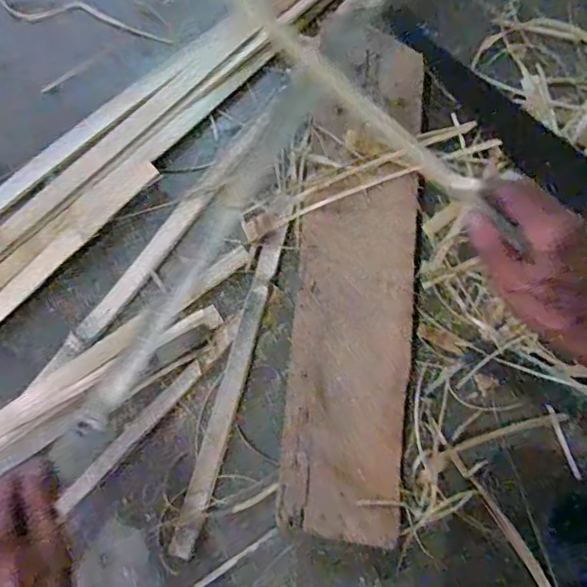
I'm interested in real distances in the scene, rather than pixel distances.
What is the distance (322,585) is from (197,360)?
0.850 ft

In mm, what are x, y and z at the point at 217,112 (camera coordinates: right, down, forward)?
(-91, -216, 600)

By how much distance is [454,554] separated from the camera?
1.644 ft

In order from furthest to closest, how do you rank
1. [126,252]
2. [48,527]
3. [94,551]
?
1. [126,252]
2. [94,551]
3. [48,527]

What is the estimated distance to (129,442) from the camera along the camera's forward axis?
0.519 meters

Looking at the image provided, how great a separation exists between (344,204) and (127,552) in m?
0.418

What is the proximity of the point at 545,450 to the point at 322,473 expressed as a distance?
243 millimetres

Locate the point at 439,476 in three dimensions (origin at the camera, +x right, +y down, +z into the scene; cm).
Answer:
(14.8, 18.5, 50.8)

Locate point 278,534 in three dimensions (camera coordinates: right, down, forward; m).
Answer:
(-0.016, 0.246, 0.511)

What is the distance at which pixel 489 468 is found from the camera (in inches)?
20.55

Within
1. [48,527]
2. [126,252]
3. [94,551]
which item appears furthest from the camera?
[126,252]

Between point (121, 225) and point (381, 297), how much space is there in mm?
304

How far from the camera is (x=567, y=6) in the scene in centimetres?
63.6

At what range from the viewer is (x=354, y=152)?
0.536 metres

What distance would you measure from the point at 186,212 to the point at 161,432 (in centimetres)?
24.4

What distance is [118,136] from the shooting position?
0.576m

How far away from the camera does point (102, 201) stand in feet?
1.875

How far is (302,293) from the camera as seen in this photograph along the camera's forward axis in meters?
0.512

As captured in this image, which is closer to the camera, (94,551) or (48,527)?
(48,527)

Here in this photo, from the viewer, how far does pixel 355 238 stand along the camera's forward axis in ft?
1.729

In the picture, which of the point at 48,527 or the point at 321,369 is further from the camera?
the point at 321,369

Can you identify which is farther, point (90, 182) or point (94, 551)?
point (90, 182)

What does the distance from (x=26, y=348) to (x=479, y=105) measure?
587mm
